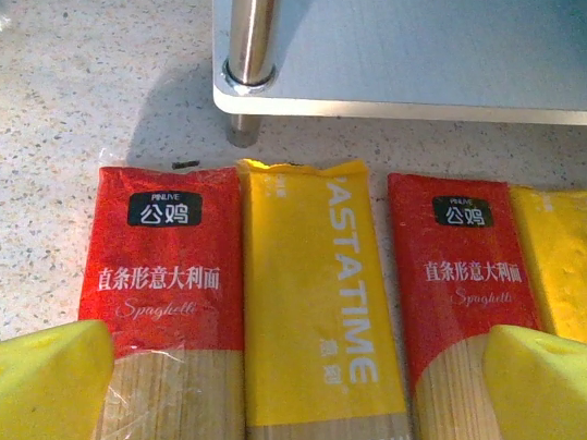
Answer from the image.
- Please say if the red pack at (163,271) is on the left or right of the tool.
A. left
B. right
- A.
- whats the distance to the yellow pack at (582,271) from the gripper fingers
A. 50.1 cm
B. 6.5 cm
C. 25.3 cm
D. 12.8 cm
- C.
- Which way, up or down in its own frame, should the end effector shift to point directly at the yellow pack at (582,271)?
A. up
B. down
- B.
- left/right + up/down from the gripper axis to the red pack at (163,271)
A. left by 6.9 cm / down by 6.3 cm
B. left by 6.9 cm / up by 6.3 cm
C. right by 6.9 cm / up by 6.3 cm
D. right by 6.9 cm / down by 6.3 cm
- A.
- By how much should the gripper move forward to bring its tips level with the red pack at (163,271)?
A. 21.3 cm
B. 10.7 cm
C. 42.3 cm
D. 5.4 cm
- B.
